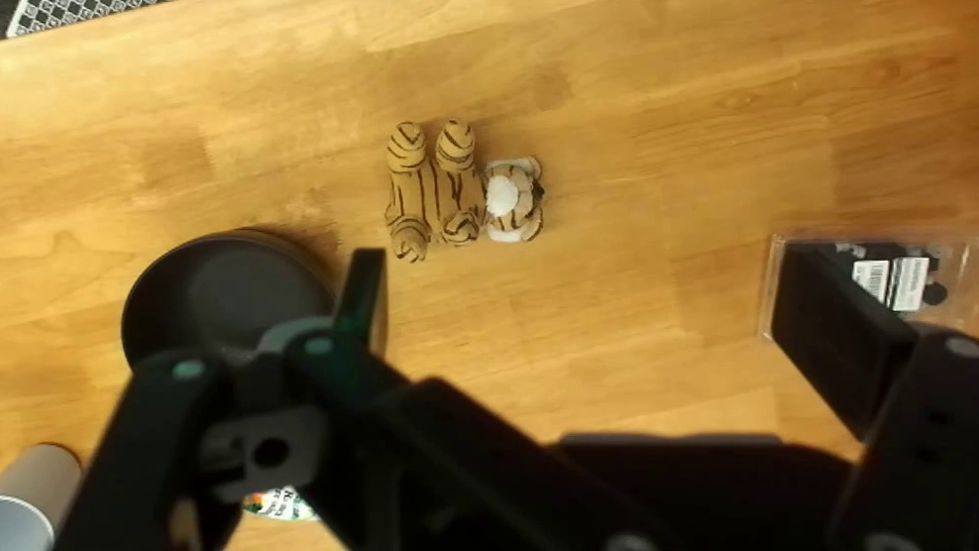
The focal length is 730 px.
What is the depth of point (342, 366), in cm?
11.0
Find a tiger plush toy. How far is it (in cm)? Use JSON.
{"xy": [452, 200], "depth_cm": 58.3}
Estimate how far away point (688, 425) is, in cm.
68.5
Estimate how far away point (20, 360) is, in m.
0.646
